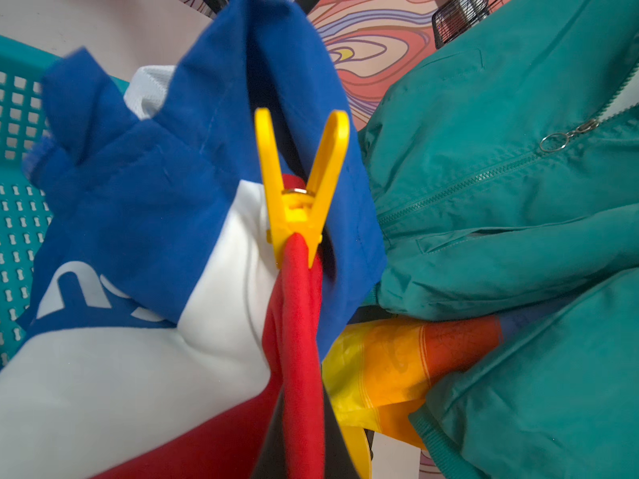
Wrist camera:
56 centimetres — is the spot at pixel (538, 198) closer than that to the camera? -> yep
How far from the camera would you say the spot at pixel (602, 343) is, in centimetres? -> Depth: 14.9 centimetres.
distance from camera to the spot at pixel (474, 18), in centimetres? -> Maybe 50.0 centimetres.
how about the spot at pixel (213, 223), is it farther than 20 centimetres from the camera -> nope
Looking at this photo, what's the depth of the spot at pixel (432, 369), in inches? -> Maybe 8.9 inches.
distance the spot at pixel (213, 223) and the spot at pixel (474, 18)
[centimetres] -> Looks like 61.7 centimetres.
